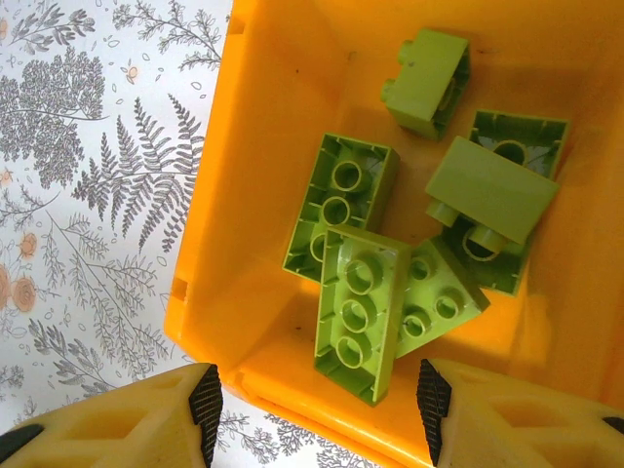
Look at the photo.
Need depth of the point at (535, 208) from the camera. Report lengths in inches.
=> I'd estimate 4.1in.
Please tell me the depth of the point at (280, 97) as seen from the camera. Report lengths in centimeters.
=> Estimated at 14.1cm.
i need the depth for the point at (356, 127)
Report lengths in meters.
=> Around 0.183m.
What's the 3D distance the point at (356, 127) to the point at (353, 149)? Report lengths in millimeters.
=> approx 19mm
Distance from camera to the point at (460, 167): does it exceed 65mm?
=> yep
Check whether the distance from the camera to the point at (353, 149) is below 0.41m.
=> yep
